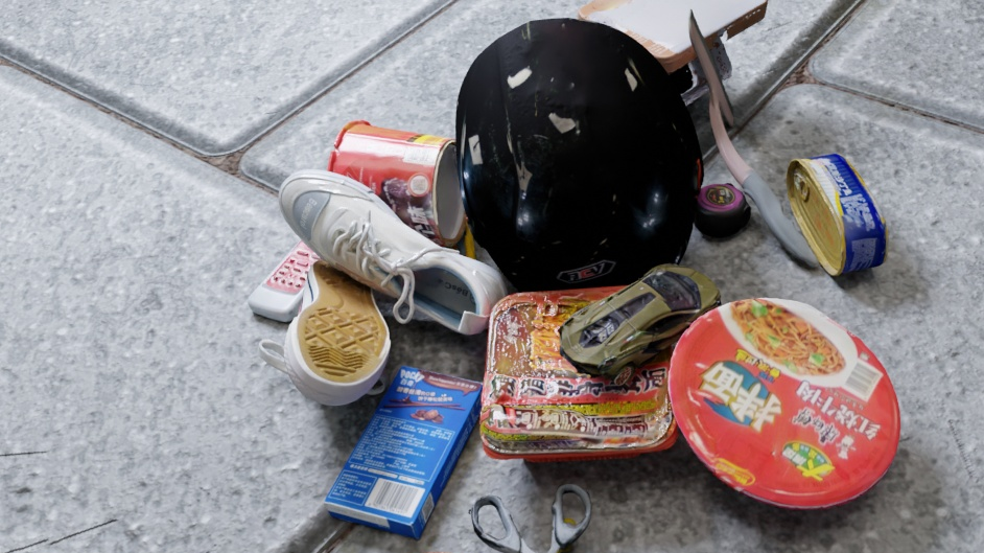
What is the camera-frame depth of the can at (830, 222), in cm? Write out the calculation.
Edge pixels: (809, 158), (864, 270)
True size across the view ≈ 12.4 cm
Size in pixels = √((864 - 809)² + (270 - 158)²) = 125 px
Focal length ≈ 960 px
Depth = focal length × true size / size in pixels = 960 × 12.4 / 125 = 95.2 cm
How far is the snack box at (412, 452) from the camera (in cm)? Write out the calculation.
Edge pixels: (443, 374), (369, 526)
True size across the view ≈ 14.9 cm
Size in pixels = √((443 - 369)² + (526 - 374)²) = 169 px
Depth = focal length × true size / size in pixels = 960 × 14.9 / 169 = 84.6 cm
